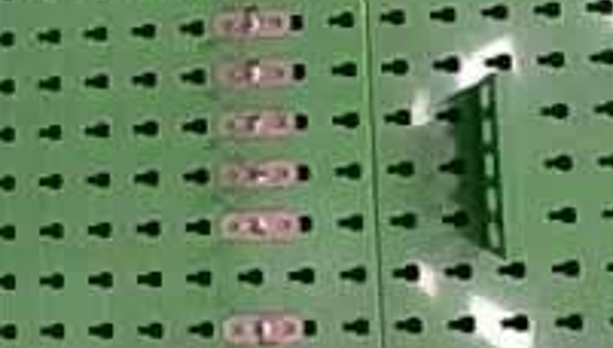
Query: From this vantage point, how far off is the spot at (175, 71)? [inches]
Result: 25.5 in
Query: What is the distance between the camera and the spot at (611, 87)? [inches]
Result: 26.1 in
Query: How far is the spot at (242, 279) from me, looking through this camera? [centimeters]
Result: 67.2 cm
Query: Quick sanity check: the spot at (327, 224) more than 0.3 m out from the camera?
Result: yes
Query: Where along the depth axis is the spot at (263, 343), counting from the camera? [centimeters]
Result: 64.5 cm
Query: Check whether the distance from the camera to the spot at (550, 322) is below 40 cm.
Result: no
